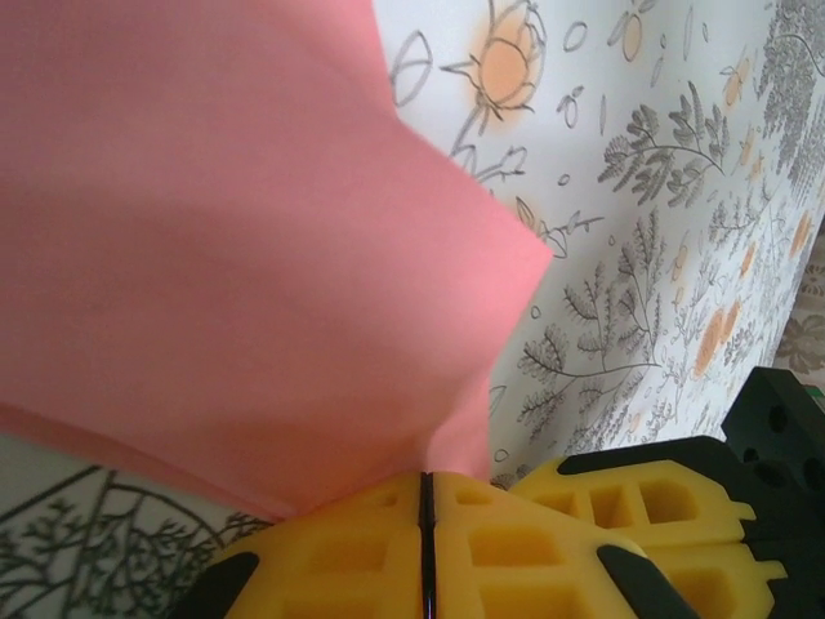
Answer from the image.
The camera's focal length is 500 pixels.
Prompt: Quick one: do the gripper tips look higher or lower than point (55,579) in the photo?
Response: Higher

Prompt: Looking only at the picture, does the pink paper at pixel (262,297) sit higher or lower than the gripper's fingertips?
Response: Higher

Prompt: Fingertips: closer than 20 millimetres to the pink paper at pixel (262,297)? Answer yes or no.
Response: No

